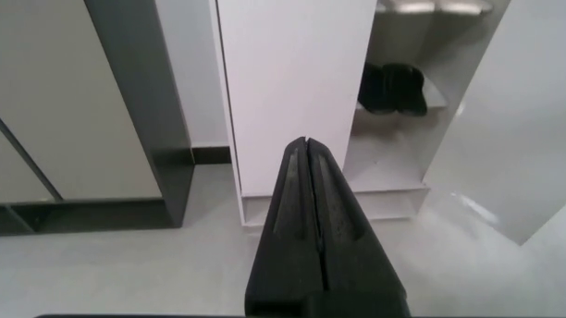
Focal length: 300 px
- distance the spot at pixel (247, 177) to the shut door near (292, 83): 24.0 cm
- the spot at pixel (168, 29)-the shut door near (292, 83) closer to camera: the shut door near (292, 83)
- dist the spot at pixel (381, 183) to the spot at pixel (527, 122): 31.4 cm
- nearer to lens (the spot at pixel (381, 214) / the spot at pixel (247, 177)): the spot at pixel (247, 177)
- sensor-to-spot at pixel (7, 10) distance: 42.2 cm
